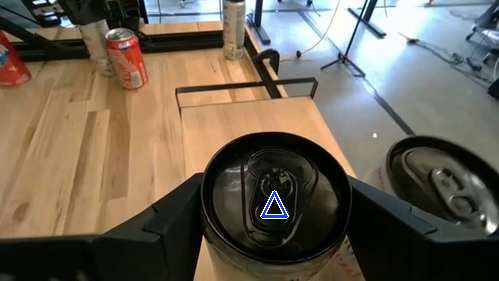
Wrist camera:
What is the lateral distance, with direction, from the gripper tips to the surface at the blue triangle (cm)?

Left 0.3 centimeters.

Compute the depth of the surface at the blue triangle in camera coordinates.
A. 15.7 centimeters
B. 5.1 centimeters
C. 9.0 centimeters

C. 9.0 centimeters

